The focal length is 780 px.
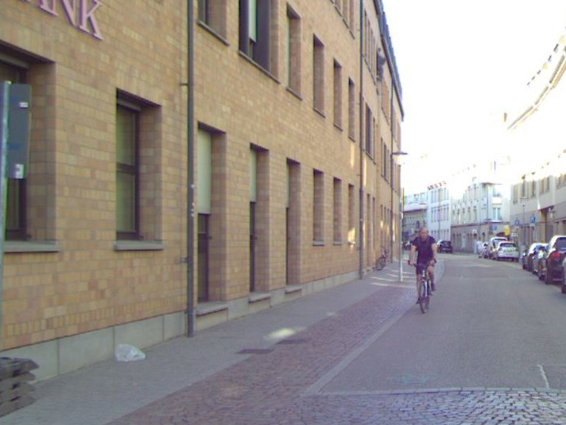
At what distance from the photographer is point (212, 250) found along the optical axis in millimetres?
15697

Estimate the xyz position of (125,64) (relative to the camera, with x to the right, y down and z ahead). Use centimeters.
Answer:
(-215, -199, 1177)

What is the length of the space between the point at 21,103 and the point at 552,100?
49.1 metres

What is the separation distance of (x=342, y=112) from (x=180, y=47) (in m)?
14.9

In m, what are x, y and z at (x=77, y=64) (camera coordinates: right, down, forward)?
(-2.49, -1.75, 10.49)

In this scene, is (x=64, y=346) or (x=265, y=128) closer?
(x=64, y=346)

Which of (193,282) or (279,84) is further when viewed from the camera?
(279,84)

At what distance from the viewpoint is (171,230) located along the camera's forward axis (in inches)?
522

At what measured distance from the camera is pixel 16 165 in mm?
9825

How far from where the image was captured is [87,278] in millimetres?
10635

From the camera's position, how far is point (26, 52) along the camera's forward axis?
971cm

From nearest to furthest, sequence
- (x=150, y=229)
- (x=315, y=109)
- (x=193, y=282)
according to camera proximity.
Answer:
(x=150, y=229)
(x=193, y=282)
(x=315, y=109)

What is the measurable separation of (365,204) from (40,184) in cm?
2695

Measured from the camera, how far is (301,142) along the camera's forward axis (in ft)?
72.0

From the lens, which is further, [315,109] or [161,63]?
[315,109]

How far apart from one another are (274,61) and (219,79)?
4302mm

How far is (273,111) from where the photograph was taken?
19.3 metres

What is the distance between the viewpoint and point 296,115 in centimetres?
2152

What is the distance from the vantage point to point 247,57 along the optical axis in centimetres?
1730

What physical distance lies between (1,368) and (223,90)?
897 cm

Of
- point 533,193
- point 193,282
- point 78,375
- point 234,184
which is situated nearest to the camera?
point 78,375

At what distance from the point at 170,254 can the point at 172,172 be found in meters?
1.28

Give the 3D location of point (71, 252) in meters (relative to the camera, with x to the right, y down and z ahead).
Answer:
(-2.54, 0.49, 10.34)
